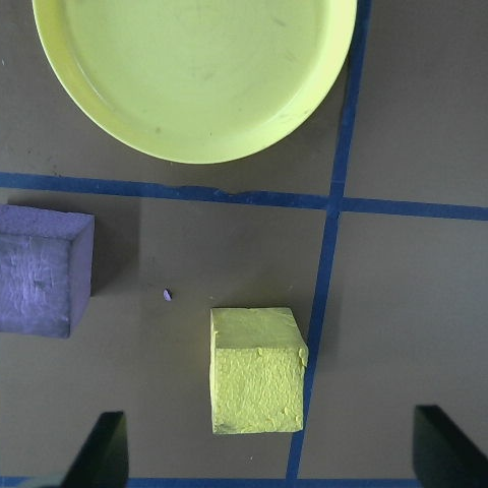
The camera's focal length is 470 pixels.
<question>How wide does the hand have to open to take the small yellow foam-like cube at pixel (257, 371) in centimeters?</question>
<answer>~6.0 cm</answer>
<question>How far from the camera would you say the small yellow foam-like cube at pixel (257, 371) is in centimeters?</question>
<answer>~29.1 cm</answer>
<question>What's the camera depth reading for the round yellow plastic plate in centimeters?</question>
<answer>~29.4 cm</answer>
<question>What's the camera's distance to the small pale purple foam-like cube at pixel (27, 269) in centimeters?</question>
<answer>~26.3 cm</answer>
